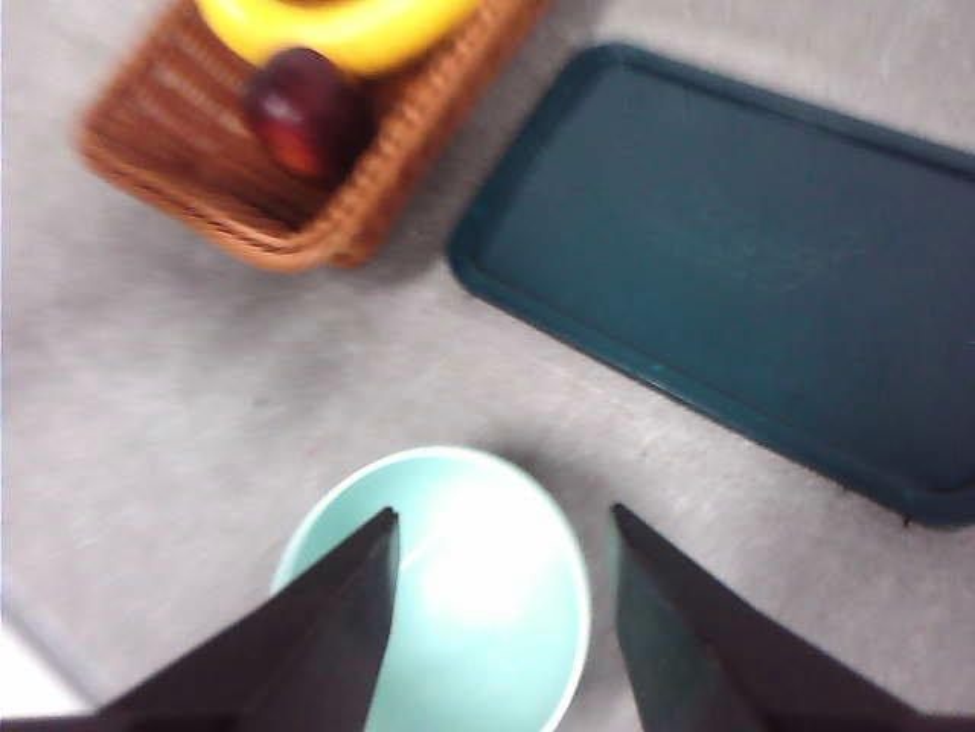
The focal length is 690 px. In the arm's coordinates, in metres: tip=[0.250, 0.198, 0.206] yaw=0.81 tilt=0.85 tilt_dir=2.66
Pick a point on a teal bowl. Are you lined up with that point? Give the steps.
Teal bowl: pixel (489, 636)
Where the gripper would land, going straight down: (627, 619)
Offset right in the picture ≈ -0.058 m
Offset up in the picture ≈ -0.006 m
Picture right, in the arm's axes = (cos(yaw), sin(yaw)) = (cos(0.81), sin(0.81)) = (0.689, 0.724)
Picture up, in the arm's axes = (-sin(yaw), cos(yaw)) = (-0.724, 0.689)
Move = offset right × picture right + offset up × picture up = -0.058 × (0.689, 0.724) + (-0.006) × (-0.724, 0.689) = (-0.036, -0.046) m
Goal = tip + move = (0.250, 0.198) + (-0.036, -0.046) = (0.214, 0.152) m
Length of the move = √((-0.036)² + (-0.046)²) = 0.058 m
Lined up (within 0.02 m)? 0.058 ≥ 0.02, so no
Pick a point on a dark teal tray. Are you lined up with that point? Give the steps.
Dark teal tray: pixel (756, 250)
Where the gripper would land, going straight down: (627, 619)
Offset right in the picture ≈ 0.071 m
Offset up in the picture ≈ 0.159 m
Picture right, in the arm's axes = (cos(yaw), sin(yaw)) = (cos(0.81), sin(0.81)) = (0.689, 0.724)
Picture up, in the arm's axes = (-sin(yaw), cos(yaw)) = (-0.724, 0.689)
Move = offset right × picture right + offset up × picture up = 0.071 × (0.689, 0.724) + 0.159 × (-0.724, 0.689) = (-0.066, 0.161) m
Goal = tip + move = (0.250, 0.198) + (-0.066, 0.161) = (0.184, 0.359) m
Length of the move = √((-0.066)² + 0.161²) = 0.174 m
Lined up (within 0.02 m)? 0.174 ≥ 0.02, so no
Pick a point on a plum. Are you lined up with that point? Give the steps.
Plum: pixel (310, 113)
Where the gripper would land, going straight down: (627, 619)
Offset right in the picture ≈ -0.131 m
Offset up in the picture ≈ 0.232 m
Picture right, in the arm's axes = (cos(yaw), sin(yaw)) = (cos(0.81), sin(0.81)) = (0.689, 0.724)
Picture up, in the arm's axes = (-sin(yaw), cos(yaw)) = (-0.724, 0.689)
Move = offset right × picture right + offset up × picture up = -0.131 × (0.689, 0.724) + 0.232 × (-0.724, 0.689) = (-0.258, 0.065) m
Goal = tip + move = (0.250, 0.198) + (-0.258, 0.065) = (-0.008, 0.263) m
Length of the move = √((-0.258)² + 0.065²) = 0.266 m
Lined up (within 0.02 m)? 0.266 ≥ 0.02, so no
